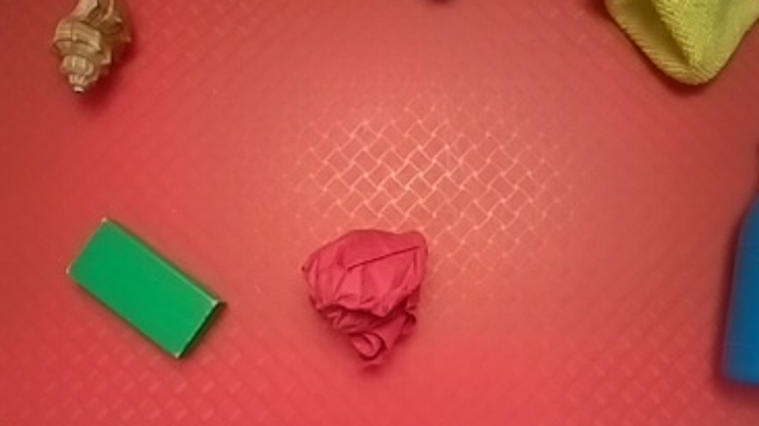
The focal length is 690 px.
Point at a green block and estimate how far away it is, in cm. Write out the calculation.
Location: (145, 288)
Opposite edges: (85, 244), (202, 333)
Size in pixels = √((202 − 85)² + (333 − 244)²) = 147 px
True size ≈ 6.3 cm
Depth = focal length × true size ÷ size in pixels = 690 × 6.3 ÷ 147 = 29.6 cm
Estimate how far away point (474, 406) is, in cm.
29.3
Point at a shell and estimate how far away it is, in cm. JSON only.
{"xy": [89, 23], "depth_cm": 28.4}
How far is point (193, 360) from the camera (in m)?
0.298
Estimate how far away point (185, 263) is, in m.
0.302
